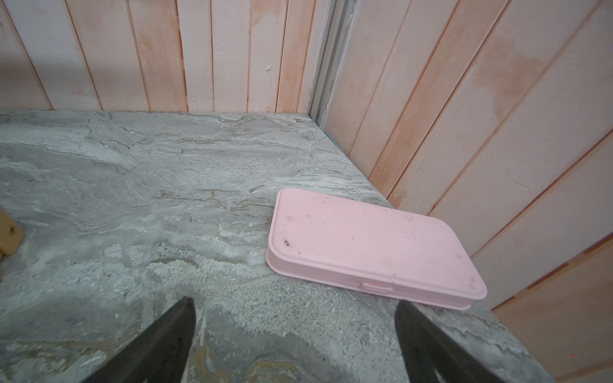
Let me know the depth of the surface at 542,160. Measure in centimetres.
21.0cm
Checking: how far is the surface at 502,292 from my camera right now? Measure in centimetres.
24.8cm
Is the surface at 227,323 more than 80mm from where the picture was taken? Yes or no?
yes
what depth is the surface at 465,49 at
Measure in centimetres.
25.9cm
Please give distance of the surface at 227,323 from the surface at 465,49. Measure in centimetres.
37.5cm
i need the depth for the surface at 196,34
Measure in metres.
0.362m
